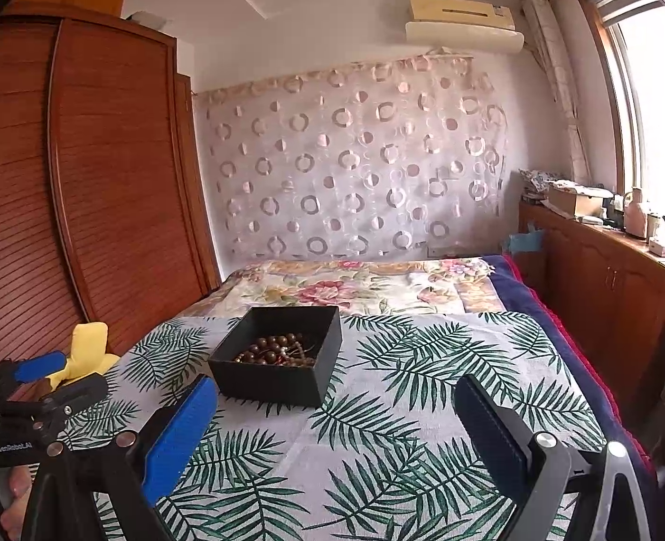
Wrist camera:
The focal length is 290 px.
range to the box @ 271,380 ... 0.28 meters
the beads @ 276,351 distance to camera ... 0.34 meters
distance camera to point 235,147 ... 2.11 meters
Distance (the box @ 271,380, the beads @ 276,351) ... 0.06 meters
